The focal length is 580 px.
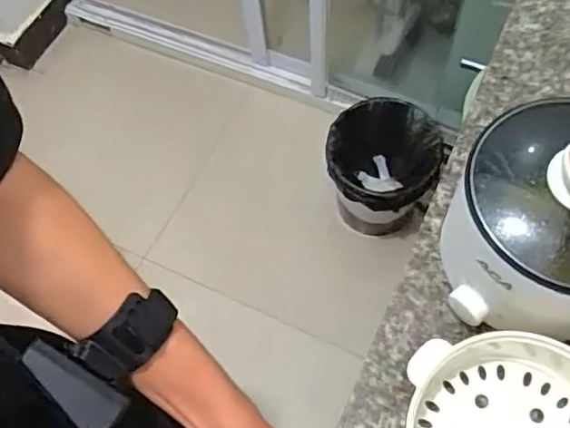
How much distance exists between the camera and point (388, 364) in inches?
20.28

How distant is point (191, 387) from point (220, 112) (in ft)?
4.816

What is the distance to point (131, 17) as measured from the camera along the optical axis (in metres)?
1.730

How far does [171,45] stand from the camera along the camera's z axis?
5.624 ft

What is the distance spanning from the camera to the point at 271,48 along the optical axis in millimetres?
1592

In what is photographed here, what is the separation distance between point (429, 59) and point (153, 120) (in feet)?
2.894

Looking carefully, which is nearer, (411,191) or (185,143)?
(411,191)

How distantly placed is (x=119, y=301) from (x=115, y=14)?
157.8 centimetres

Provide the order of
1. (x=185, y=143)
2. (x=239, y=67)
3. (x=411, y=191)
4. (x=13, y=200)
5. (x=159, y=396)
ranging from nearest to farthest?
(x=13, y=200), (x=159, y=396), (x=411, y=191), (x=239, y=67), (x=185, y=143)

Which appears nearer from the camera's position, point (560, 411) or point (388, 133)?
point (560, 411)

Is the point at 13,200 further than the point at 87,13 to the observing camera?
No

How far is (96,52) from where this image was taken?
179.0 cm

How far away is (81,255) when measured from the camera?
0.351 m

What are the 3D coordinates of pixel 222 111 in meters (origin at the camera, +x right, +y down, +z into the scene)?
(-0.187, -0.311, 1.758)

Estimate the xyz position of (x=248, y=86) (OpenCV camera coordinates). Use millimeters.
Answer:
(-106, -367, 1679)

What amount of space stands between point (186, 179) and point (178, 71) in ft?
1.124

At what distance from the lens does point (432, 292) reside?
543mm

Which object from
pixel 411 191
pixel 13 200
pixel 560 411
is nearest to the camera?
pixel 13 200

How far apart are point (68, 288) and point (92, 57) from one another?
1.609 meters

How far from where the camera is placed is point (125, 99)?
1.841 m

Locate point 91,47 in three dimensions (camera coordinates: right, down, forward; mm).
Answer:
(-594, -511, 1788)

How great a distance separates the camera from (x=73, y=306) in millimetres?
359

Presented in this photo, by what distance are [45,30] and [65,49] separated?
83mm
